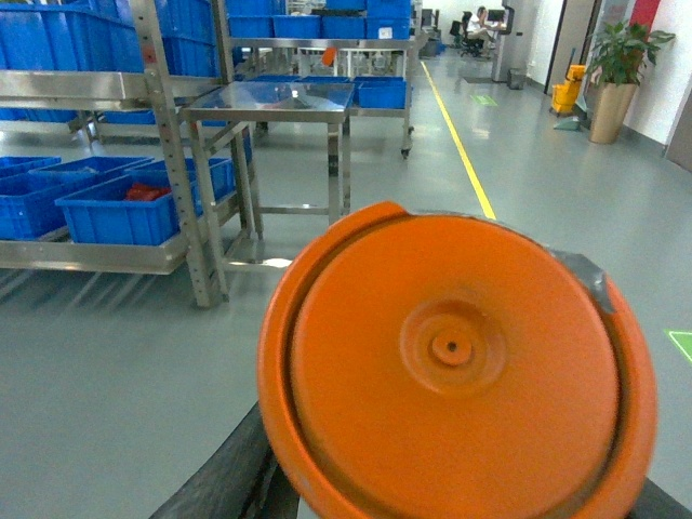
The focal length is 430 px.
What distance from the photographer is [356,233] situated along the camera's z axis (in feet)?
0.234

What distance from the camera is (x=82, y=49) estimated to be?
1169 mm

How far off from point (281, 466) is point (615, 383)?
5.3cm

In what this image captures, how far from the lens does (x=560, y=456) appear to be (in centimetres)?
6.6

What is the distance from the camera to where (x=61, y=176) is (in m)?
1.868

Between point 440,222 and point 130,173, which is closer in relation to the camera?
point 440,222

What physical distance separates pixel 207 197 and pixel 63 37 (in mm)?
609

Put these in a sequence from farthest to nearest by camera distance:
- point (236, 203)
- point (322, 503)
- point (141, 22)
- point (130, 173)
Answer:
point (236, 203) → point (130, 173) → point (141, 22) → point (322, 503)

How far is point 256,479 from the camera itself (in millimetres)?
68

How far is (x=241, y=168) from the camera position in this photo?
2.093 meters

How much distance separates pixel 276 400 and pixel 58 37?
1.487m

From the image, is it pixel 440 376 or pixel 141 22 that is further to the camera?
pixel 141 22

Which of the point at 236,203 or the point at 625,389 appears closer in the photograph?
the point at 625,389

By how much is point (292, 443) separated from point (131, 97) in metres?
1.427

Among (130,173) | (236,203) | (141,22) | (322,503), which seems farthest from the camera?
(236,203)

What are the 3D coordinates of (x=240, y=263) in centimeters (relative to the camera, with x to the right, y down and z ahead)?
(-45.5, -2.4, 173.7)

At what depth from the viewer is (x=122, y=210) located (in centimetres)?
145.4

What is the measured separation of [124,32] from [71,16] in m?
0.213

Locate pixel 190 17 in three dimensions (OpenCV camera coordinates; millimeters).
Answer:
(-638, -982, 1679)

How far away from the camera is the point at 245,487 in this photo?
0.215 ft

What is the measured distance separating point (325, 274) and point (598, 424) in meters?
0.048

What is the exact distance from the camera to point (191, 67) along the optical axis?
1715mm

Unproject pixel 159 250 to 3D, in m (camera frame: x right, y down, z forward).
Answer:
(-0.668, -0.065, 1.483)
